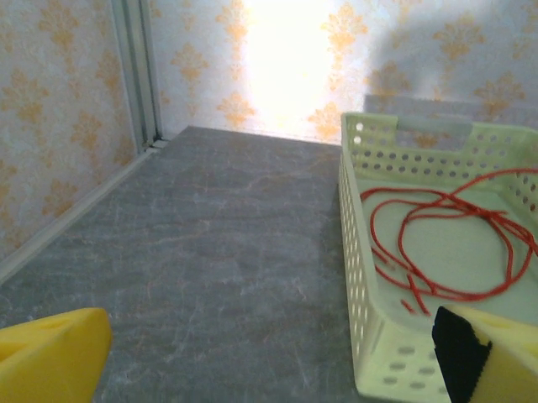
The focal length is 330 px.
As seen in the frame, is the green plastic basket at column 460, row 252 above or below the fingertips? The green plastic basket at column 460, row 252 appears above the fingertips in the frame.
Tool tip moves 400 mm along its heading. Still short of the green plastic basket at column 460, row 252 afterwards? no
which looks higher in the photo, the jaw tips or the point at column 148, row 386 The jaw tips are higher in the photo.
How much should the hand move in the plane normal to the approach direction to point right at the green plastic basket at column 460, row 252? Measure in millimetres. In gripper coordinates, pointing the fingers straight at the green plastic basket at column 460, row 252 calls for a shift of 174 mm to the right and 100 mm down.
